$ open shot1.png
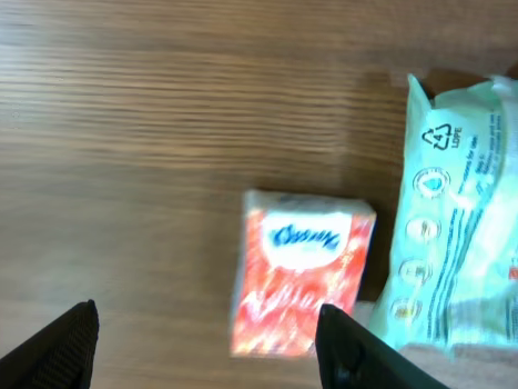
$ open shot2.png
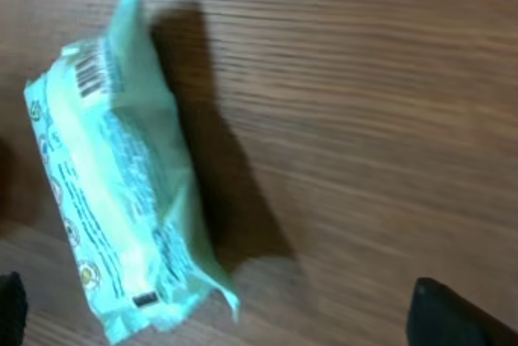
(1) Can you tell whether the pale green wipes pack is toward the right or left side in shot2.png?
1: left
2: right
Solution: 1: left
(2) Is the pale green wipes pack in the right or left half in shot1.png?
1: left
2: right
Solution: 2: right
